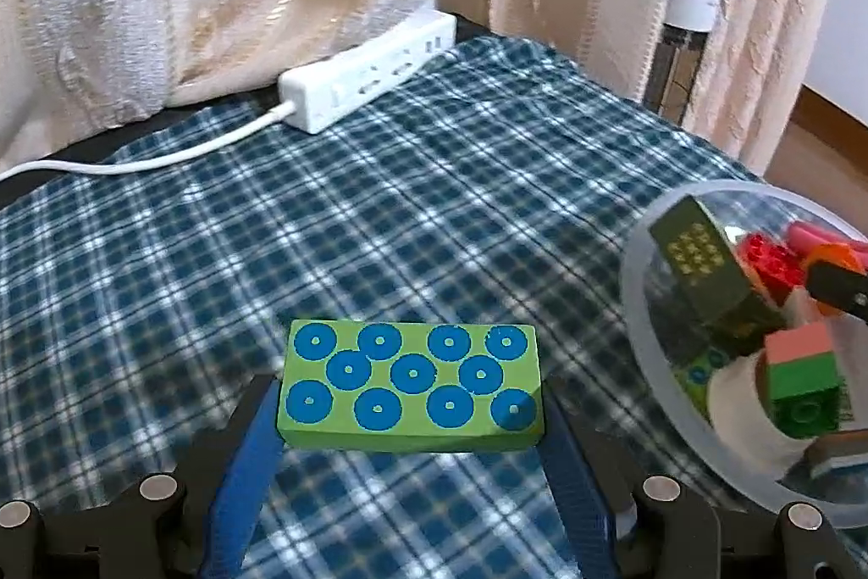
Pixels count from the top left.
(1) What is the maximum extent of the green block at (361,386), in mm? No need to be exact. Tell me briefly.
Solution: Somewhere around 58 mm.
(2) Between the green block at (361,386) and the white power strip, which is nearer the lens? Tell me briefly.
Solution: The green block, I think.
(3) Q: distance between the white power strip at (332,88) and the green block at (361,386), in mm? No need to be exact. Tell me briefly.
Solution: Best guess: 300 mm.
